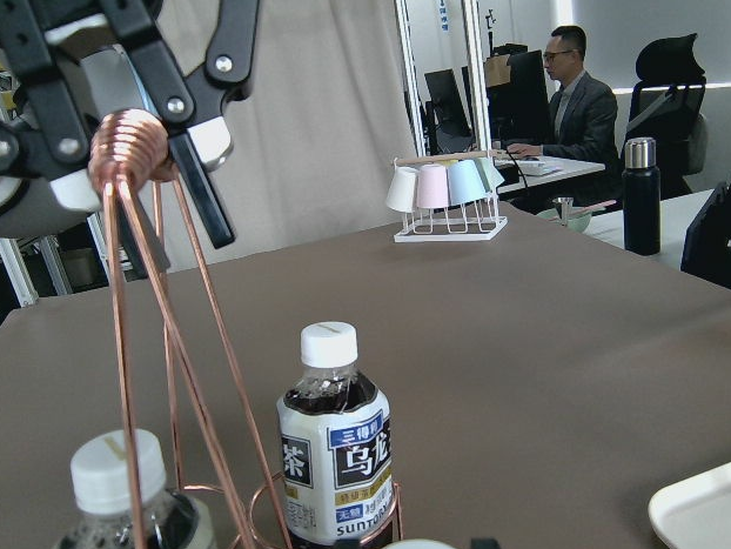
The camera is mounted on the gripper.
**Question:** Estimate depth: point (34, 430). A rough figure will do.
**Answer:** 711 mm

**Question:** Please report the distance between the lens and point (339, 226). A rough figure will do.
**Answer:** 2007 mm

**Question:** Is the separation between point (690, 535) and the camera under 200 mm? Answer yes or no.
**Answer:** no

**Question:** In the actual world, point (348, 340) is how far from point (690, 535)? A rough figure will do.
**Answer:** 296 mm

**Question:** Compute the depth of point (307, 28) in camera coordinates. A rough figure will do.
**Answer:** 1817 mm

**Question:** When you look at this picture and think about how far things are from the camera, which would you say is nearer, point (37, 376) or point (46, 474)?
**Answer:** point (46, 474)

**Question:** does the camera sit more than 600 mm from point (348, 340)
Answer yes or no.
**Answer:** no

